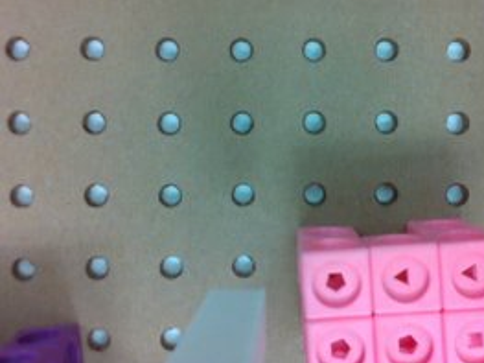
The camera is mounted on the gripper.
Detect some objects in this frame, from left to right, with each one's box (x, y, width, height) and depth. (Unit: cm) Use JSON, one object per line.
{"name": "pink block", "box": [298, 228, 74, 91], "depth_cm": 16.2}
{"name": "pink block", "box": [364, 234, 78, 79], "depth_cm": 16.2}

